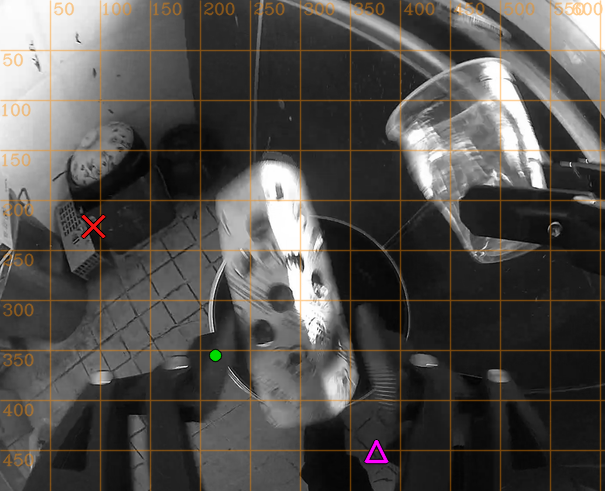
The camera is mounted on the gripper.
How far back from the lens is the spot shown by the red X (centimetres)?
57.5 centimeters
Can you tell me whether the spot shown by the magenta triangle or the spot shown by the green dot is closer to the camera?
The spot shown by the green dot
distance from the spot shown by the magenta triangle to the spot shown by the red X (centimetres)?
108.1 centimeters
